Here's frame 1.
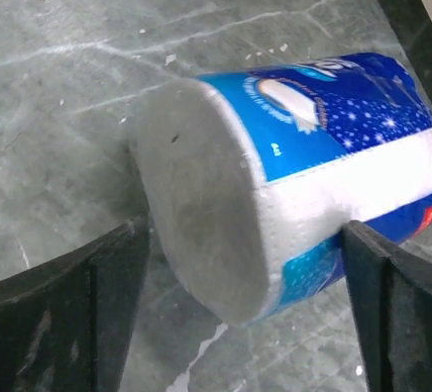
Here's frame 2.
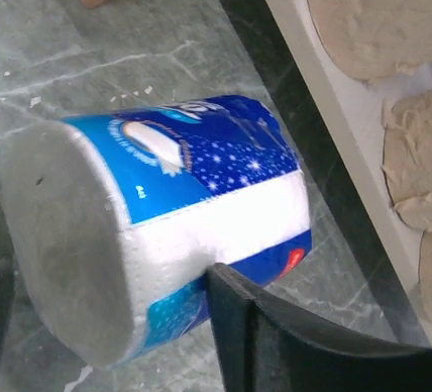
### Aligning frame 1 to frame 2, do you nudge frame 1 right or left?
left

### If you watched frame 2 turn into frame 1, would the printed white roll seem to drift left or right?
right

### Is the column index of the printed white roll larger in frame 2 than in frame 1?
no

